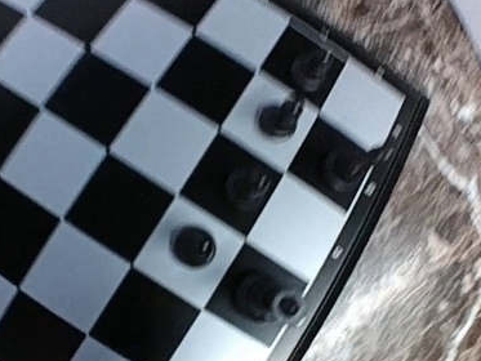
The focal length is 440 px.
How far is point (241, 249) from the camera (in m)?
0.169
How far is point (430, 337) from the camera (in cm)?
19.0
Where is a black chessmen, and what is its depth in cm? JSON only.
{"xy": [285, 303], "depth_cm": 13.2}
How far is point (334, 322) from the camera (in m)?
0.186
